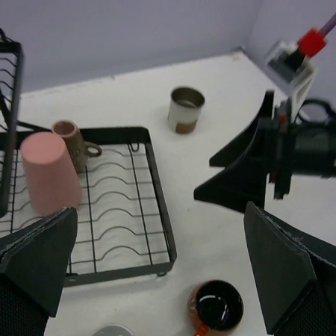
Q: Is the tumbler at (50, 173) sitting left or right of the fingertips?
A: Left.
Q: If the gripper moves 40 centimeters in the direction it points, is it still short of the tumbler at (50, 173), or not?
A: No.
